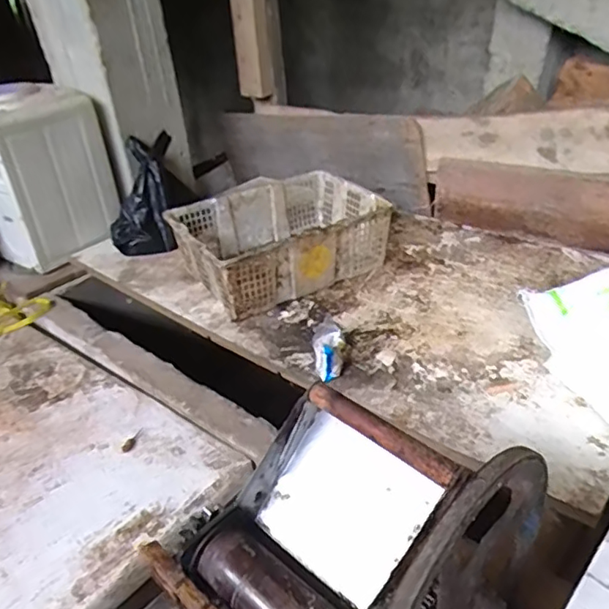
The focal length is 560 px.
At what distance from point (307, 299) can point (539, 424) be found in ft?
1.895

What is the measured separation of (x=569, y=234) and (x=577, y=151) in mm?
210

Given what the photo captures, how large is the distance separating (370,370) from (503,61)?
2132mm

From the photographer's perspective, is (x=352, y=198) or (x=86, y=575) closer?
(x=86, y=575)

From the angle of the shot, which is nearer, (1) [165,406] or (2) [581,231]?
(1) [165,406]

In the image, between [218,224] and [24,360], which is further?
[218,224]

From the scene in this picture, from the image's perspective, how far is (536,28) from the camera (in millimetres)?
2459

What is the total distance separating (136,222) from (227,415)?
28.62 inches

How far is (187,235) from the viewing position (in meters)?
1.248

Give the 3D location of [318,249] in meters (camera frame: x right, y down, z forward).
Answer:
(0.032, -0.123, 1.262)

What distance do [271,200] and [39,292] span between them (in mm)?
664

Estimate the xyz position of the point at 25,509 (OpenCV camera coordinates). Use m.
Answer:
(-0.444, 0.325, 0.890)

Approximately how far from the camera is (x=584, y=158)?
135.3cm

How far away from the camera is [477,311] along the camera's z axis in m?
1.213

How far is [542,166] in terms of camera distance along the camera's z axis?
142.6cm

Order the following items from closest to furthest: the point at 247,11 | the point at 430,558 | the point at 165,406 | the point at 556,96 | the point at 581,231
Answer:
the point at 430,558 < the point at 165,406 < the point at 581,231 < the point at 247,11 < the point at 556,96

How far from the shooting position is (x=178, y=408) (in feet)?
3.470

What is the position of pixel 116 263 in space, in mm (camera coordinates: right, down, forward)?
(-508, -111, 1507)

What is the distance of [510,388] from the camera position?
3.256 ft

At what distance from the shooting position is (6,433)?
1036 millimetres

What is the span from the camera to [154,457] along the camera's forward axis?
3.164 feet

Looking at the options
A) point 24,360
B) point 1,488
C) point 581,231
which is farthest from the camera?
point 581,231

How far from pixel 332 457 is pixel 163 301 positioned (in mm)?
623
